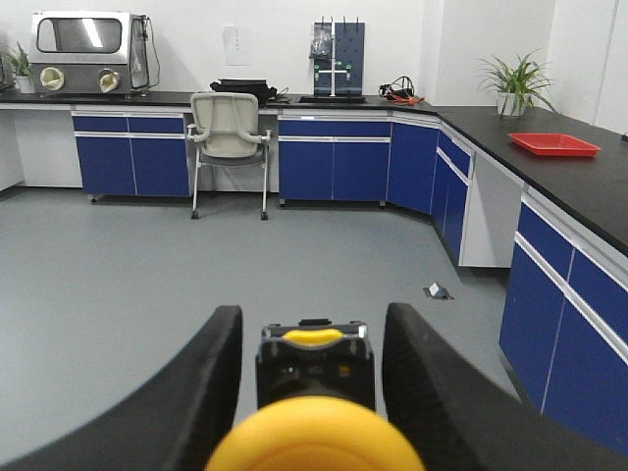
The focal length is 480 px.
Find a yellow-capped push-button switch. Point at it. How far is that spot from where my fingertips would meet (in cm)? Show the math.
Where the fingertips would meet: pixel (312, 340), depth ≈ 12.0 cm
Yellow-capped push-button switch: pixel (326, 336), depth ≈ 11.1 cm
Ahead = object depth - fingertip depth = 11.1 - 12.0 = -0.9 cm
Right of the fingertips ≈ 0.3 cm
Down from the fingertips ≈ -0.3 cm
Straight-line distance = √(ahead² + right² + down²) = √((-0.9)² + 0.3² + (-0.3)²) = 1.0 cm
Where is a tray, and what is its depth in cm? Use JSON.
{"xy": [542, 144], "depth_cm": 198.5}
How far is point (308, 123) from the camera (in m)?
3.349
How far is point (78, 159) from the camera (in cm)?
353.4
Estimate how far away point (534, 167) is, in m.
1.690
